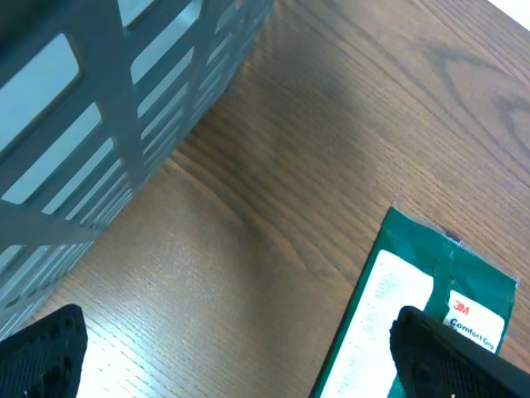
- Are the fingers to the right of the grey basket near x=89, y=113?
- Yes.
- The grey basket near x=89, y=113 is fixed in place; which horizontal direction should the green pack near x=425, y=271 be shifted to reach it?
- Left.
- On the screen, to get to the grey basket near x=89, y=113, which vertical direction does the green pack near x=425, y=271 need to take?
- Up.
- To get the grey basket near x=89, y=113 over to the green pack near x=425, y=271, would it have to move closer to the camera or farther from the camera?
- Farther.
